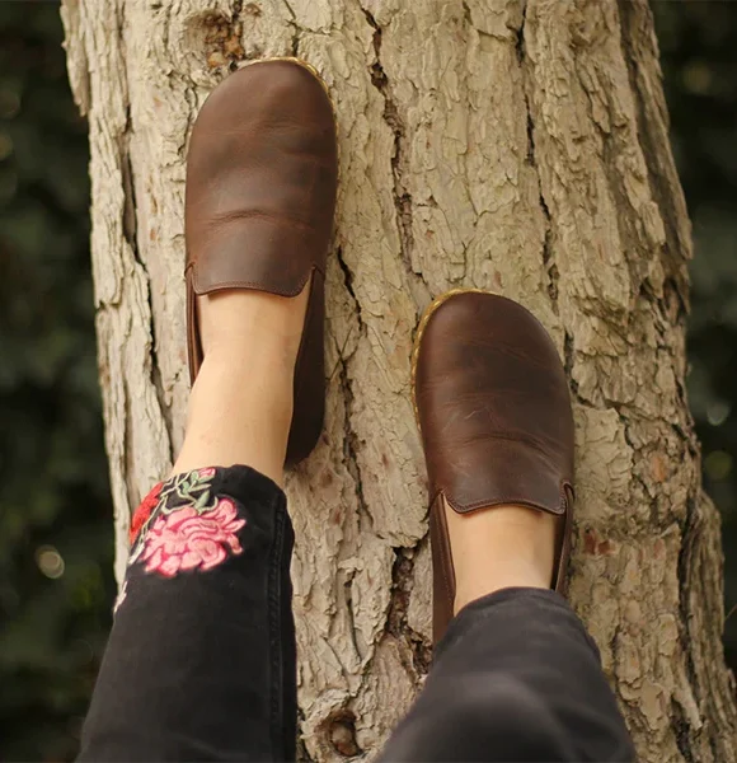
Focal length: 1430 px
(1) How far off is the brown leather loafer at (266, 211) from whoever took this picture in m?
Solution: about 0.882 metres
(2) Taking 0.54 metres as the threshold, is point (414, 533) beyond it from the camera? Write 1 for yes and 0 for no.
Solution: 1
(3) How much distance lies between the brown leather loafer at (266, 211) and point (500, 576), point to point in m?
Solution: about 0.265 metres
